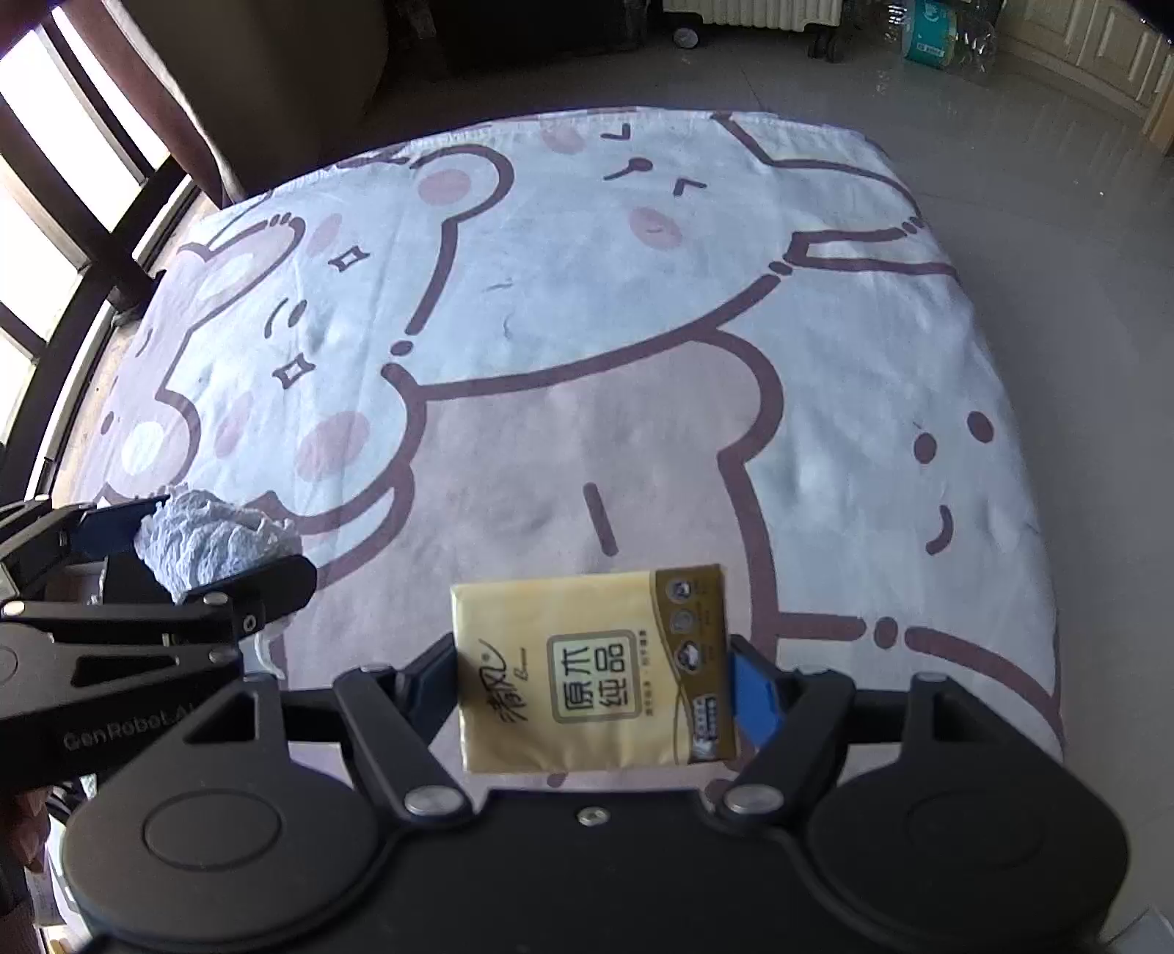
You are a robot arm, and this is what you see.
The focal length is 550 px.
narrower than 31 millimetres, the yellow rectangular tissue pack at [609, 671]?
[a] Yes
[b] No
b
depth of the yellow rectangular tissue pack at [609, 671]
[a] 59 millimetres
[b] 122 millimetres
b
